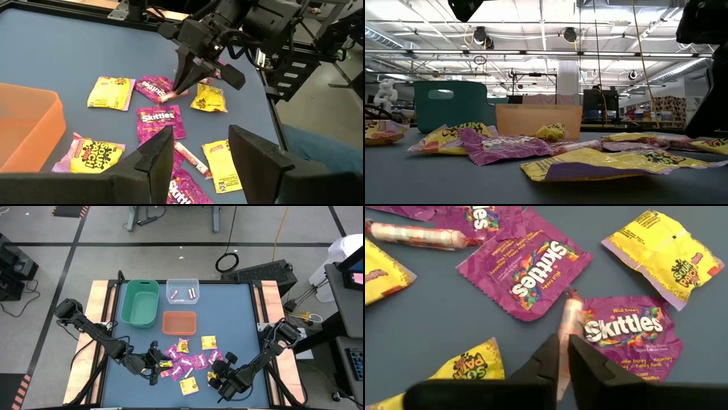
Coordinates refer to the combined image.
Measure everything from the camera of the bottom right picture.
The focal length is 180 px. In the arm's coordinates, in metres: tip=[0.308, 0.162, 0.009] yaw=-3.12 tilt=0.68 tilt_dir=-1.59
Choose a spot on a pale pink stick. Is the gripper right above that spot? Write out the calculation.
Pale pink stick: pixel (569, 316)
Going straight down, the gripper lands at: (561, 344)
Error right in the image ≈ 0.004 m
Error up in the image ≈ 0.018 m
Image right, in the arm's axes = (cos(yaw), sin(yaw)) = (cos(-3.12), sin(-3.12)) = (-1.000, -0.022)
Image up, in the arm's axes = (-sin(yaw), cos(yaw)) = (0.022, -1.000)
Move = error right × image right + error up × image up = 0.004 × (-1.000, -0.022) + 0.018 × (0.022, -1.000) = (-0.004, -0.018) m
New position = tip + move = (0.308, 0.162) + (-0.004, -0.018) = (0.304, 0.144) m
Length of the move = √((-0.004)² + (-0.018)²) = 0.018 m
Lined up (within 0.02 m)? 0.018 < 0.02, so yes
